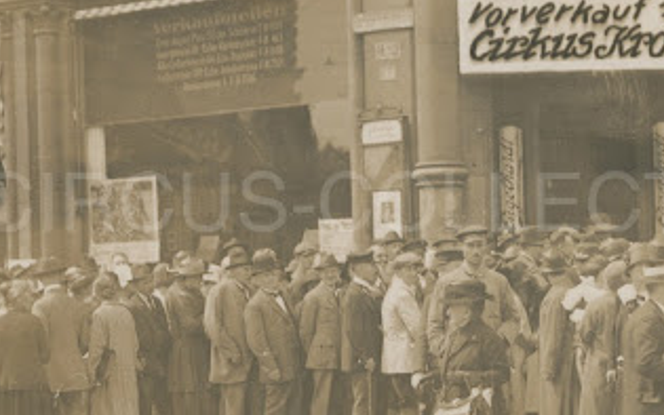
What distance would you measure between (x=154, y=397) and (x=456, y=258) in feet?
12.4

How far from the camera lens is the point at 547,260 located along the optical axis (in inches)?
572

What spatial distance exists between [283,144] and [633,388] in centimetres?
769

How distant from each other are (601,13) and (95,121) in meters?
6.51

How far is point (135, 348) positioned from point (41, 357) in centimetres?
117

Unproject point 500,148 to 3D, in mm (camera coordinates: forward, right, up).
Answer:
(16650, 1650, 578)

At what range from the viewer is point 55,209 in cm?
1905

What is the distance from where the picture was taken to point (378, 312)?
15251 millimetres

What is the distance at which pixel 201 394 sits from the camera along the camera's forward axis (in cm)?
1622

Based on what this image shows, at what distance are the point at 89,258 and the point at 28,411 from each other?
407 cm

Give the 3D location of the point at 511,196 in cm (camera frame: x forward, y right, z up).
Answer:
(1668, 176, 10)

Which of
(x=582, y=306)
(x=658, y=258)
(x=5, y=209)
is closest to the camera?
(x=658, y=258)

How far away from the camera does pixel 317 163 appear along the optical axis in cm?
1776

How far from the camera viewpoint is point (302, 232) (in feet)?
58.8

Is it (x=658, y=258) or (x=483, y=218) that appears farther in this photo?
(x=483, y=218)

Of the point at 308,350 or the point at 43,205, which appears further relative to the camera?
the point at 43,205

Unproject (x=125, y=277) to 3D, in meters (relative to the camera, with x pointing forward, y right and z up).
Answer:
(18.52, -2.23, -0.75)

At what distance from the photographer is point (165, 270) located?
16692 millimetres

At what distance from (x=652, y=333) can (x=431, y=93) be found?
19.4ft

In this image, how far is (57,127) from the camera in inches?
753

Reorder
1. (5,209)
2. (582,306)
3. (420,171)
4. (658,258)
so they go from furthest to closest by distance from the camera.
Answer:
(5,209) → (420,171) → (582,306) → (658,258)

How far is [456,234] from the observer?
15068 mm
